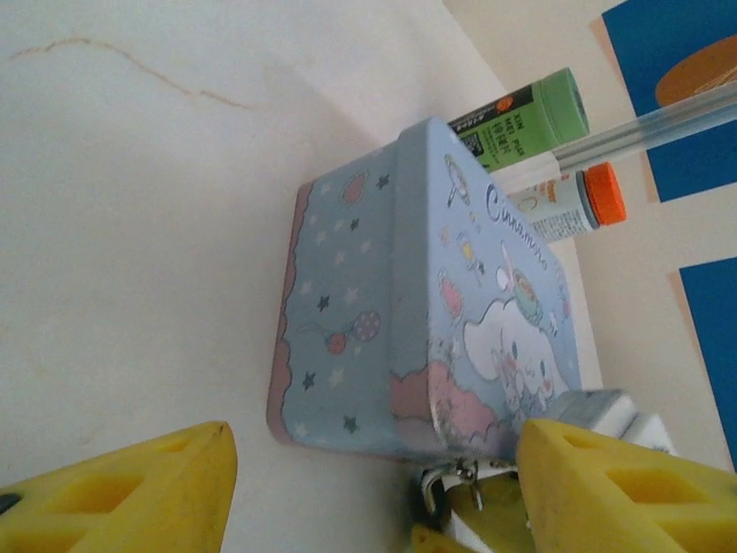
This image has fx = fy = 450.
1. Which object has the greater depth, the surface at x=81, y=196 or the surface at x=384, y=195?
surface at x=384, y=195
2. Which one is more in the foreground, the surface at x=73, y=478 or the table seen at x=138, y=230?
surface at x=73, y=478
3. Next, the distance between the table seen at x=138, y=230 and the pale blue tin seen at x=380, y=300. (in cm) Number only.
8.6
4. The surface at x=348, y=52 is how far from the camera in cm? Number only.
29.2
